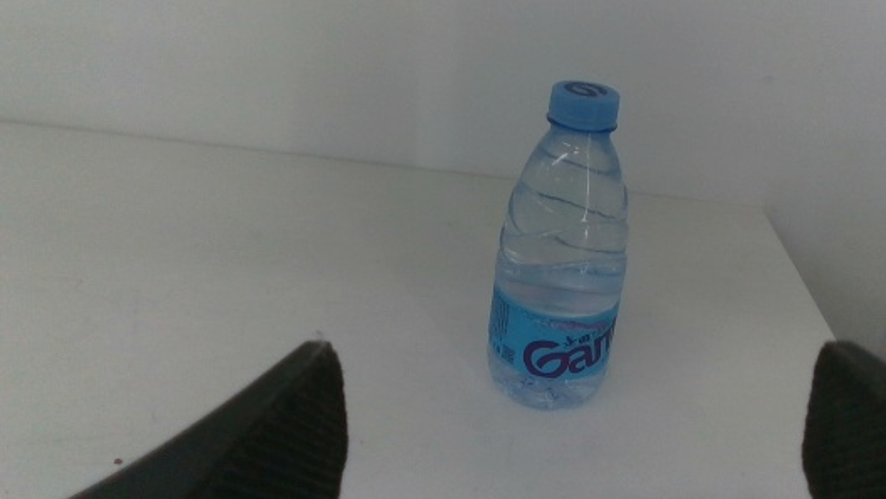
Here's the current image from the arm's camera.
**Any idea how wide the bottle is? No need to be exact.**
~6 cm

**What depth would a depth sensor at the camera report for the bottle? No need to be exact.**
~35 cm

